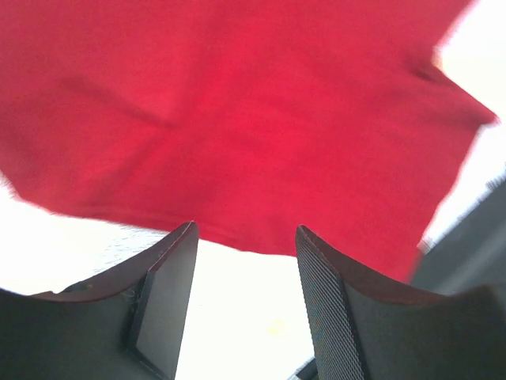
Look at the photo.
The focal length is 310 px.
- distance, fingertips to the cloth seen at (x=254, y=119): 0.114 metres
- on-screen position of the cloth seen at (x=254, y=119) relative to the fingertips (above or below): above
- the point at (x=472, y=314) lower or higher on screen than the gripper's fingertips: lower
